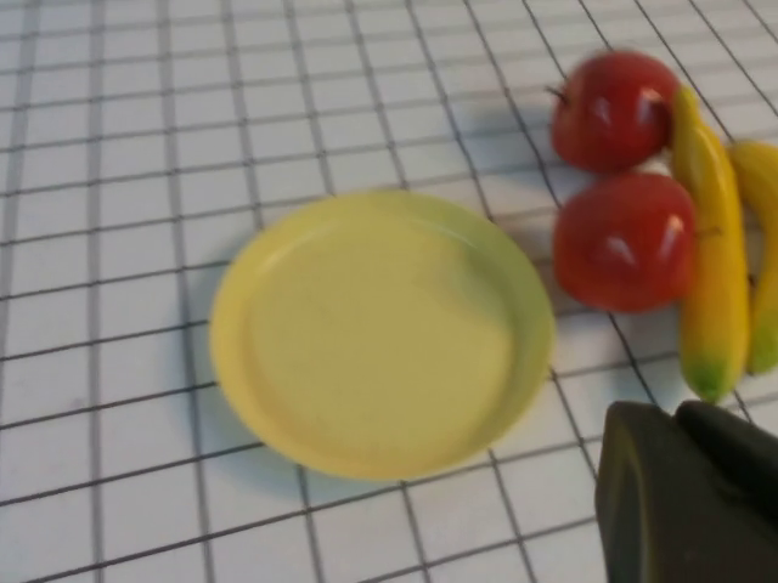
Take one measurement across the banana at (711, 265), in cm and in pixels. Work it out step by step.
Real span ≈ 16.0 cm
Edge pixels: (705, 124), (717, 400)
Span in pixels = √((717 − 705)² + (400 − 124)²) = 276 px
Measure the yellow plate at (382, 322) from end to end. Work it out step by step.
Real span ≈ 19.0 cm
Edge pixels: (215, 368), (548, 302)
Span in pixels = √((548 − 215)² + (368 − 302)²) = 339 px
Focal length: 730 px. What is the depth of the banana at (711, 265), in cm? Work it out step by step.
Depth = focal length × real span ÷ span in pixels = 730 × 16.0 ÷ 276 = 42.3 cm
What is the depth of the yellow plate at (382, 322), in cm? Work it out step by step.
Depth = focal length × real span ÷ span in pixels = 730 × 19.0 ÷ 339 = 40.9 cm
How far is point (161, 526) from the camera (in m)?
0.356
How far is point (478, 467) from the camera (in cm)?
38.1
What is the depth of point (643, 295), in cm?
39.0
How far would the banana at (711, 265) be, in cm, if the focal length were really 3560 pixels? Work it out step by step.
Depth = focal length × real span ÷ span in pixels = 3560 × 16.0 ÷ 276 = 206.4 cm
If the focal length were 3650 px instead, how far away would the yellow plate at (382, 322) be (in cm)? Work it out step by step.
Depth = focal length × real span ÷ span in pixels = 3650 × 19.0 ÷ 339 = 204.6 cm
